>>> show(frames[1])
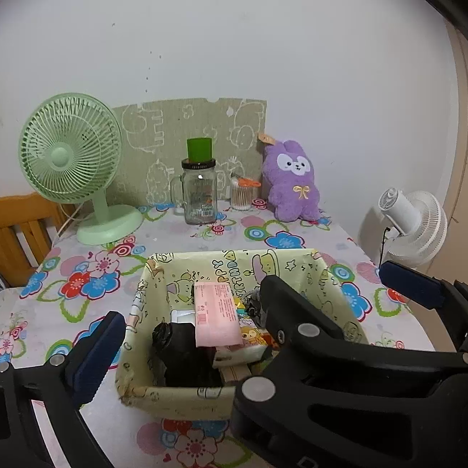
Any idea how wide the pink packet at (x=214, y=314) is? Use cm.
Width-wise, the pink packet at (x=214, y=314) comes in at 3.8 cm.
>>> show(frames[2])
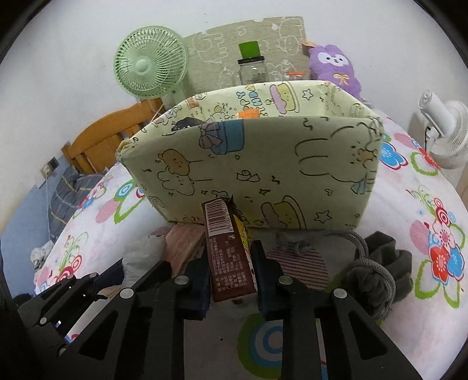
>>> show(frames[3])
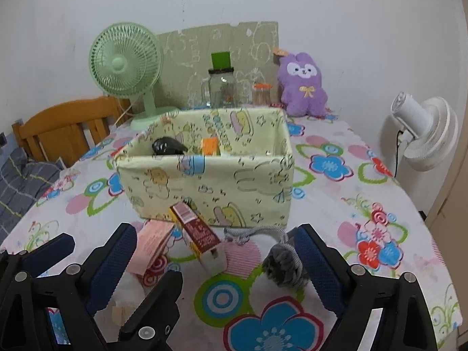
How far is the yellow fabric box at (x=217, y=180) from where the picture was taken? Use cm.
In this image, the depth of the yellow fabric box at (x=217, y=180) is roughly 20.2 cm.
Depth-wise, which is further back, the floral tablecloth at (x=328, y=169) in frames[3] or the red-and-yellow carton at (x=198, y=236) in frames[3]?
Seen from the camera, of the floral tablecloth at (x=328, y=169) in frames[3] and the red-and-yellow carton at (x=198, y=236) in frames[3] the further one is the floral tablecloth.
